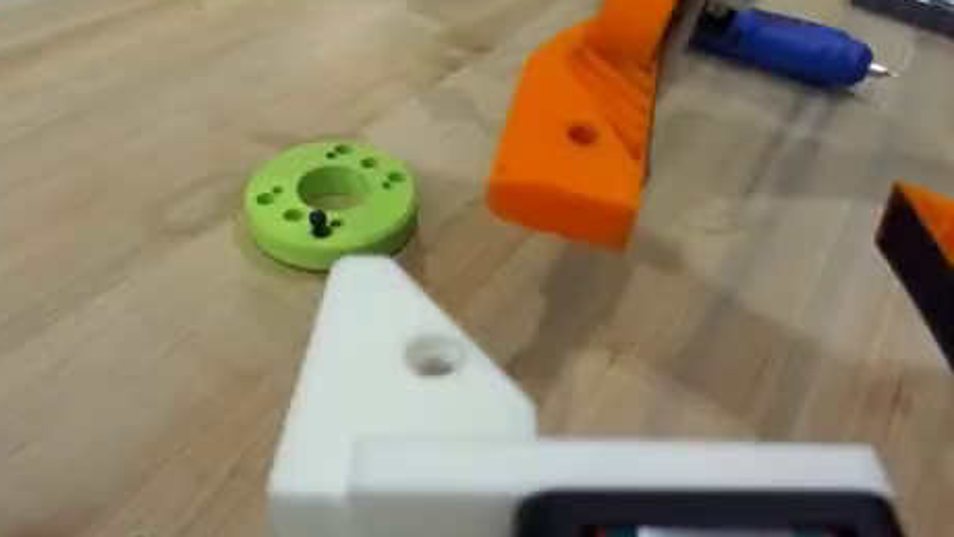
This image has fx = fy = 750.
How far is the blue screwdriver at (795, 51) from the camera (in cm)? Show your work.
Actual size ~ 4.3 cm
Edge pixels: (790, 75), (804, 20)
Apparent size = sqrt((804 - 790)**2 + (75 - 20)**2) = 57 px
Depth = focal length * actual size / apparent size = 750 * 4.3 / 57 = 56.6 cm
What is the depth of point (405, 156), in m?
0.463
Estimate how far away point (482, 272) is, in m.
0.395
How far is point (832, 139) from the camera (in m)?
0.552
